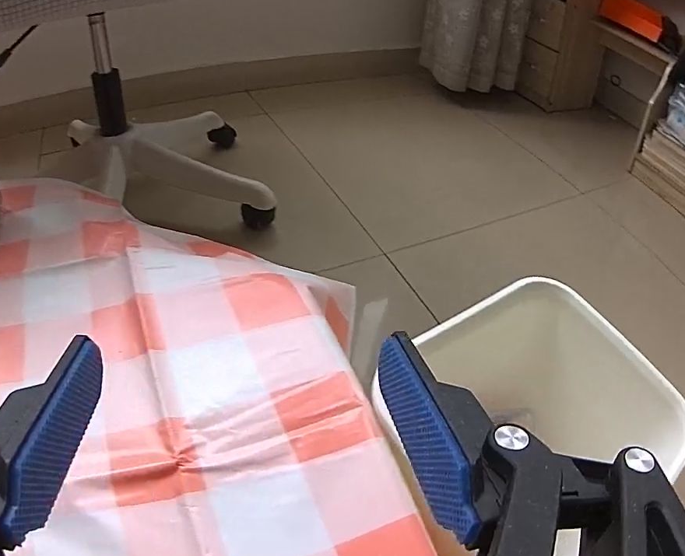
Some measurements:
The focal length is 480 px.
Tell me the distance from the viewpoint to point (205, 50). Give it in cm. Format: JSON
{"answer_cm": 117.7}
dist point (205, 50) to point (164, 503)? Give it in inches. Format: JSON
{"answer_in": 48.5}
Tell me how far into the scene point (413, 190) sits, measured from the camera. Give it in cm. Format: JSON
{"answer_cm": 99.5}
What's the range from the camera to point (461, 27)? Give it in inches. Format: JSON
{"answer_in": 47.0}
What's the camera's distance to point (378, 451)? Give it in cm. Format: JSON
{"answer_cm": 29.0}
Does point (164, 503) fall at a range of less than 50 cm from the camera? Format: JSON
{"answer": true}
